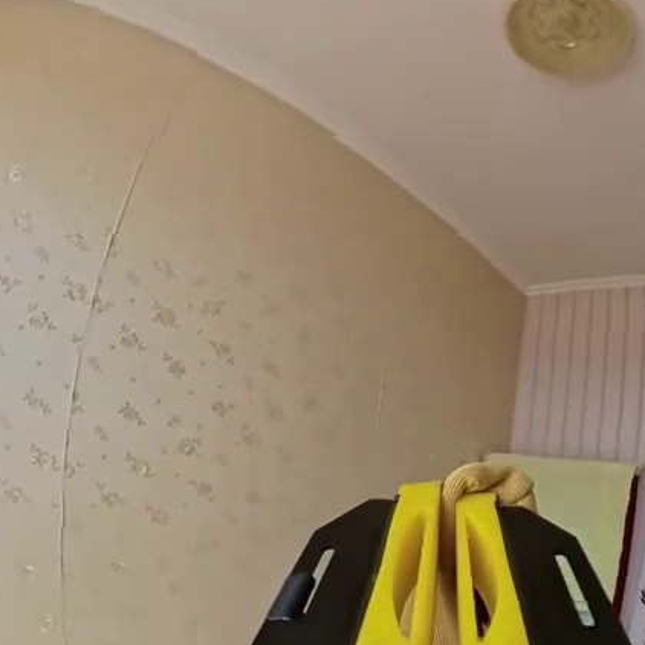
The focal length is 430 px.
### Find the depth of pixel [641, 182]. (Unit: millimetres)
around 2298 mm

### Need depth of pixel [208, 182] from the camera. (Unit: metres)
around 2.198 m

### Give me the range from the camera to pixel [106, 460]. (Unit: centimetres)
around 164.0 cm

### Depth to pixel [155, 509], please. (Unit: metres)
around 1.699 m

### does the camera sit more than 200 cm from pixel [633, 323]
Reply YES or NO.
YES

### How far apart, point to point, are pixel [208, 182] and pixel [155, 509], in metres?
around 1.523 m

